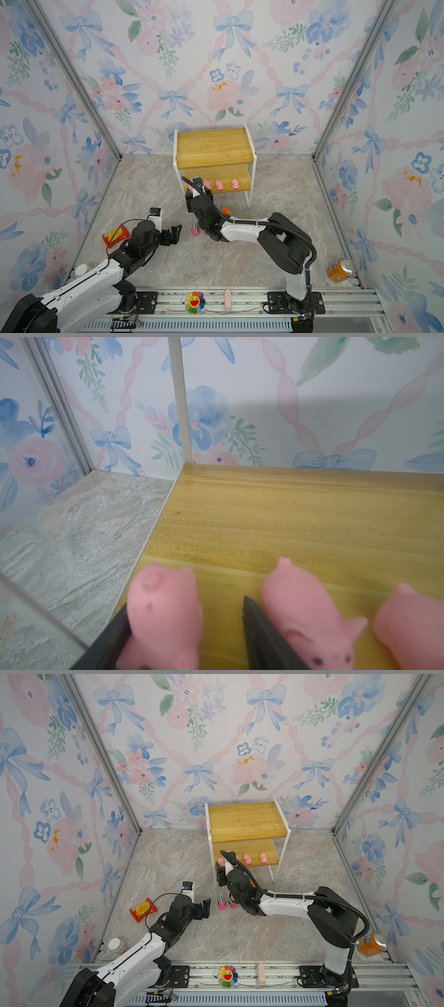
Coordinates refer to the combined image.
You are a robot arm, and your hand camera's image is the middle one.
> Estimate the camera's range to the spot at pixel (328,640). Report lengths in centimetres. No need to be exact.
8
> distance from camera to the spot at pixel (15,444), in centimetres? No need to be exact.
38
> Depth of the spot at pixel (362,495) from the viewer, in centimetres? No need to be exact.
20
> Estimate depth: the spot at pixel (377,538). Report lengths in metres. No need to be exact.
0.16
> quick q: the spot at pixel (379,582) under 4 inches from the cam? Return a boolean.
false
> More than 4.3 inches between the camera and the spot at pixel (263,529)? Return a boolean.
true
